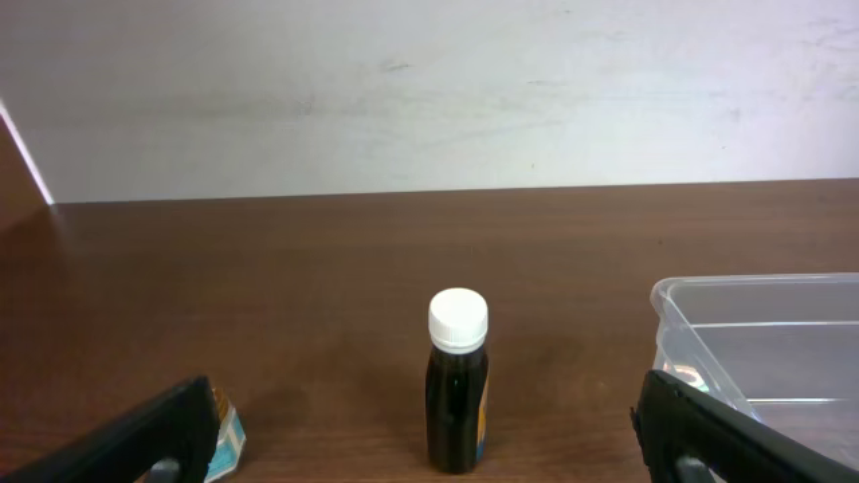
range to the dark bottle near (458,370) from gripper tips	13 centimeters.
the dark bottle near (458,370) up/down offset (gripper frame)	8 centimeters down.
